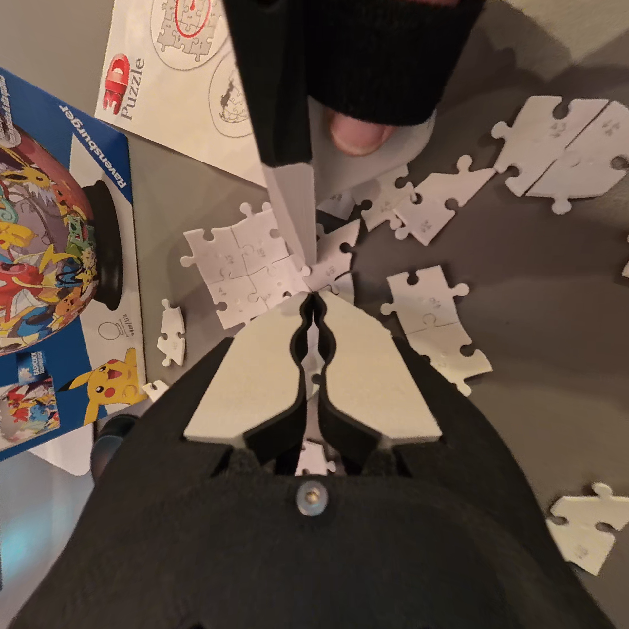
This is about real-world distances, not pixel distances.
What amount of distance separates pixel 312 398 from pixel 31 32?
0.355m

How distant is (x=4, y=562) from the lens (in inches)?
12.70

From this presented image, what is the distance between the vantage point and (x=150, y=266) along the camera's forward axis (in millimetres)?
189

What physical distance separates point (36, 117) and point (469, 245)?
0.753 ft

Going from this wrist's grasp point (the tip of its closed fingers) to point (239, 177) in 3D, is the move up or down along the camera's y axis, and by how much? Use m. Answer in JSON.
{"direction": "up", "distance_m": 0.071}

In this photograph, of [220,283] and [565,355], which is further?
[220,283]

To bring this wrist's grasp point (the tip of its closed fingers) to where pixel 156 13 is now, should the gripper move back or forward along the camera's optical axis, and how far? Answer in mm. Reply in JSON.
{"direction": "forward", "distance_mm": 22}

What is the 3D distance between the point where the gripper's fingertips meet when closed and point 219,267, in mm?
56

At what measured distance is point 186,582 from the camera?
0.130 feet

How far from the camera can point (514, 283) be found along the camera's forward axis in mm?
115

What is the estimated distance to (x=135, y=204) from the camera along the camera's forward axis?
189 mm

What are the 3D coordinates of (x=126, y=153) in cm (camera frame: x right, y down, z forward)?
(-13.1, -11.2, 18.3)

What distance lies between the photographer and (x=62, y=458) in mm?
247

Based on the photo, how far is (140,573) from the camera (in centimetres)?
4.1

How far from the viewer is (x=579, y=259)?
0.106 metres

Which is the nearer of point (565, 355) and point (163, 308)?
point (565, 355)

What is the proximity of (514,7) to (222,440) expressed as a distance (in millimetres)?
188

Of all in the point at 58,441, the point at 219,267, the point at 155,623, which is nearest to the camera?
the point at 155,623

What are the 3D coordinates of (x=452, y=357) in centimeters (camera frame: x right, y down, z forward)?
(6.5, 2.0, 12.3)

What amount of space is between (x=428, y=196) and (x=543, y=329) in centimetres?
7.6

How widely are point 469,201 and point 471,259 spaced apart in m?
0.026

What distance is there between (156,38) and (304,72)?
0.186 metres

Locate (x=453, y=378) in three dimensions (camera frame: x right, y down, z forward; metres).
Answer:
(0.064, 0.030, 0.122)

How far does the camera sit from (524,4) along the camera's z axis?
104 millimetres

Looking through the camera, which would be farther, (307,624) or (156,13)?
(156,13)

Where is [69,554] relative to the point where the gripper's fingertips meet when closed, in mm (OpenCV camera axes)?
(-42, 51, -98)

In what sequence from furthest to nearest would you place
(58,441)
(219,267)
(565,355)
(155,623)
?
(58,441)
(219,267)
(565,355)
(155,623)
